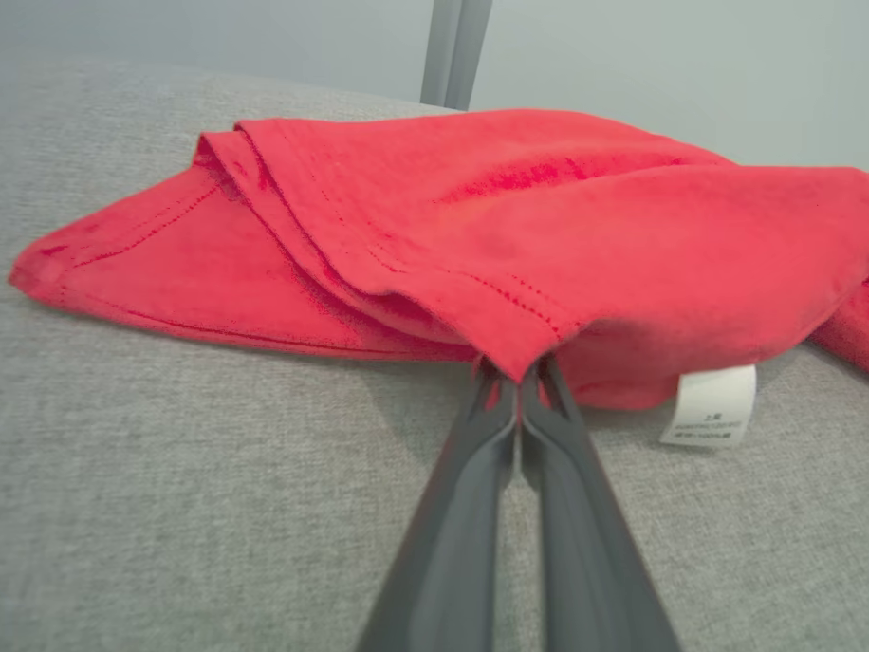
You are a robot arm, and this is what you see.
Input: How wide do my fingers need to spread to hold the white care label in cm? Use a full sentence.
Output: Edge to edge, the white care label spans 2.4 cm.
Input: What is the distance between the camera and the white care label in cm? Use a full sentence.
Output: The distance between the lens and the white care label is 13.9 cm.
